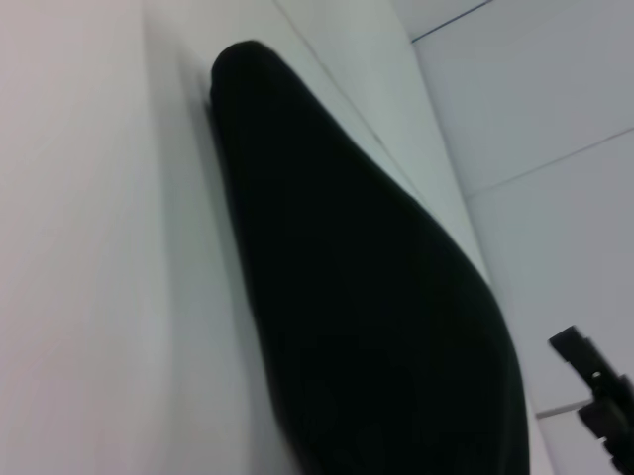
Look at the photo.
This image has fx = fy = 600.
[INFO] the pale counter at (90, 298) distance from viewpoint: 6 inches
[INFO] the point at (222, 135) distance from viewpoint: 10 inches
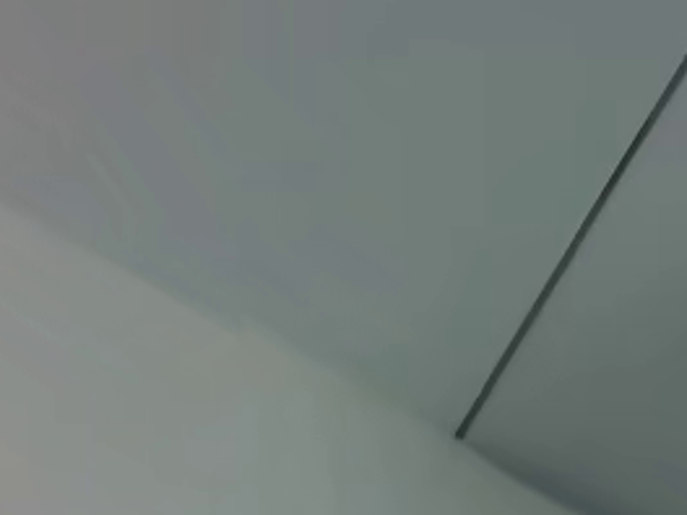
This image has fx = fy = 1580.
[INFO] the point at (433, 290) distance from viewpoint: 33 inches
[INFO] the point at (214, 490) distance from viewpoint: 25 inches
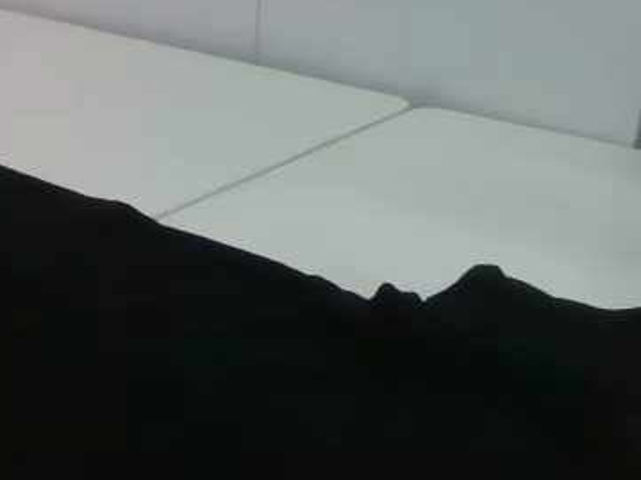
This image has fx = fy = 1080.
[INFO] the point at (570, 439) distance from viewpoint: 18 inches
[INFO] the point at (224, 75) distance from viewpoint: 40 inches
